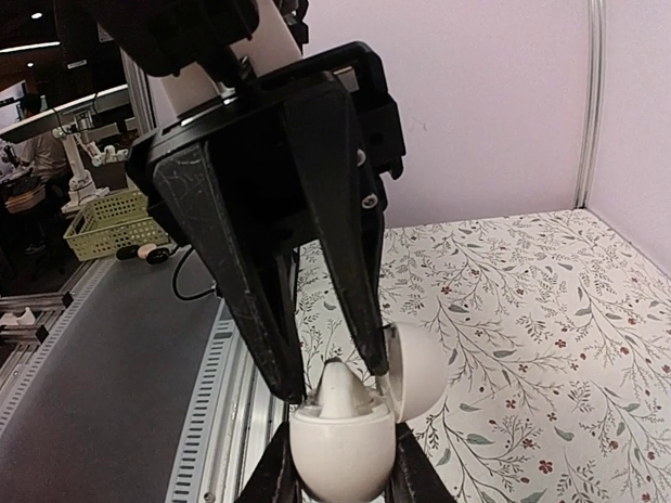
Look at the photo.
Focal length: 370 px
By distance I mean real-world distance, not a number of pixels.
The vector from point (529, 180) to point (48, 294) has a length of 115.5 centimeters.
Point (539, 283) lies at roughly 56.6 centimeters from the camera.
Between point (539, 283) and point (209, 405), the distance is 54.7 centimeters.
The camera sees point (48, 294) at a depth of 64.5 centimeters.
